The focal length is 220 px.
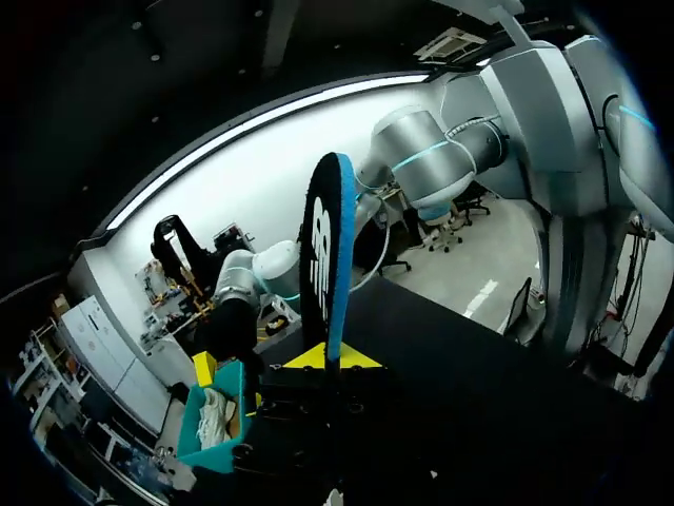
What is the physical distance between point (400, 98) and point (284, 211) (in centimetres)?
315.4

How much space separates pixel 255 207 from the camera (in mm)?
2907

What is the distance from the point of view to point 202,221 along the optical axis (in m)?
2.686

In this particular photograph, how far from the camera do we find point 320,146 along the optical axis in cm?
309.2

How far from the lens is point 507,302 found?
1297mm

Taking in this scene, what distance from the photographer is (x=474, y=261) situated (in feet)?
6.367

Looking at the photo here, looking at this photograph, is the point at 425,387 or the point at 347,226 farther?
the point at 425,387

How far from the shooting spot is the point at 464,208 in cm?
282.0

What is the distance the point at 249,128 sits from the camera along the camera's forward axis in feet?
8.237

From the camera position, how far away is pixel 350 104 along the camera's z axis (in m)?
3.124

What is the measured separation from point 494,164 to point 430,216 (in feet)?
6.745

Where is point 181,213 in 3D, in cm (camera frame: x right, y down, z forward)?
(-217.6, -63.4, 256.6)

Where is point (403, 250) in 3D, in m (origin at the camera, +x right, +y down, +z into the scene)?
(0.950, -0.109, 2.988)

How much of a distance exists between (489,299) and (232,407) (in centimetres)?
180.7

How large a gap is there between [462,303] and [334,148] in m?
2.810

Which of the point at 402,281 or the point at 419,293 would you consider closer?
the point at 419,293

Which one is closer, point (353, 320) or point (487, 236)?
point (353, 320)
